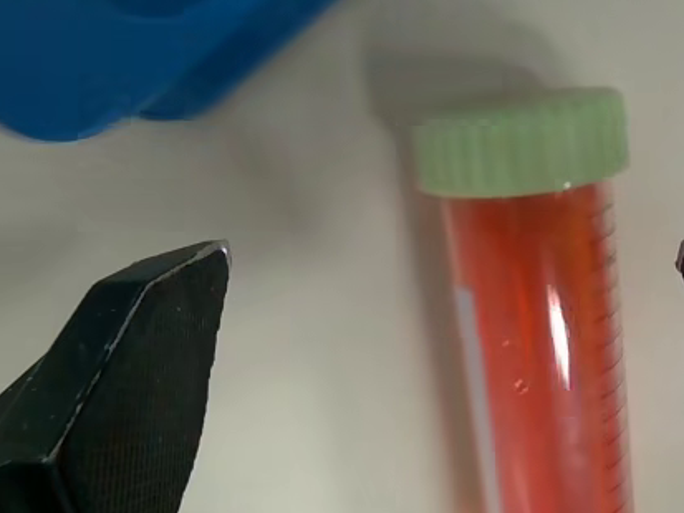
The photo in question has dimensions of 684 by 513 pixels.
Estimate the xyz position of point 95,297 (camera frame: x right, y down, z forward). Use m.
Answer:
(-0.027, 0.004, 0.075)

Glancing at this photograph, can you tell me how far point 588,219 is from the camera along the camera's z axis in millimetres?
112

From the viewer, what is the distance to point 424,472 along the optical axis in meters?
0.15

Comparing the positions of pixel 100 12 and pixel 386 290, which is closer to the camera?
pixel 100 12

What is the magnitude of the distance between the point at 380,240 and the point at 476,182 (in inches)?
1.27

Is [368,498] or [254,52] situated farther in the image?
[368,498]

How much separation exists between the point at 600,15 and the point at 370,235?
62 millimetres

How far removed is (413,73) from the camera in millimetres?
126

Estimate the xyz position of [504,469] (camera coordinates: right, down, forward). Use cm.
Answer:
(3.1, 4.0, 12.4)

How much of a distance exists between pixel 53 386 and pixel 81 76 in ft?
0.15

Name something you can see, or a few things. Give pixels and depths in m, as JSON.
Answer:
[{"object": "tube", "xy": [539, 354], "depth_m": 0.114}]

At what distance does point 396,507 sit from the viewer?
0.15 m

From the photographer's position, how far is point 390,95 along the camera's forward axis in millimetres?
127

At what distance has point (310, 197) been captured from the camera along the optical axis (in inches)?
5.30

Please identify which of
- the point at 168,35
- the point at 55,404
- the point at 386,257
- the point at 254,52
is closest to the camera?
the point at 55,404

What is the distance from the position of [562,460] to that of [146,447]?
77mm

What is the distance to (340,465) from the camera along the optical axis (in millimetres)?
151

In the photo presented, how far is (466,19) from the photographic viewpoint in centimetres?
12.1
